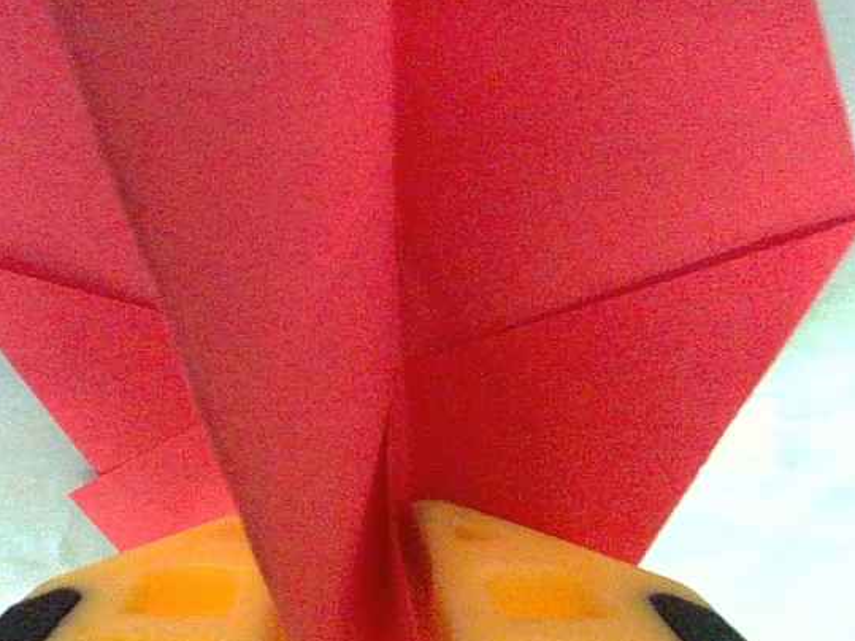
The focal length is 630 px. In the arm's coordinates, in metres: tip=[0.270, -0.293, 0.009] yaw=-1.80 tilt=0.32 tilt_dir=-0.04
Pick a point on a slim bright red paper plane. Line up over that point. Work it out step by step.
Slim bright red paper plane: at (425, 99)
Going straight down, the gripper lands at: (360, 491)
Gap right in the image ~ 0.007 m
Gap up in the image ~ 0.056 m
Image right, in the arm's axes = (cos(yaw), sin(yaw)) = (cos(-1.80), sin(-1.80)) = (-0.227, -0.974)
Image up, in the arm's axes = (-sin(yaw), cos(yaw)) = (0.974, -0.227)
Move = gap right * image right + gap up * image up = 0.007 * (-0.227, -0.974) + 0.056 * (0.974, -0.227) = (0.053, -0.020) m
Goal = tip + move = (0.270, -0.293) + (0.053, -0.020) = (0.323, -0.313) m
Length of the move = sqrt(0.053**2 + (-0.020)**2) = 0.057 m
Lined up before the move (within 0.02 m)? 0.057 >= 0.02, so no
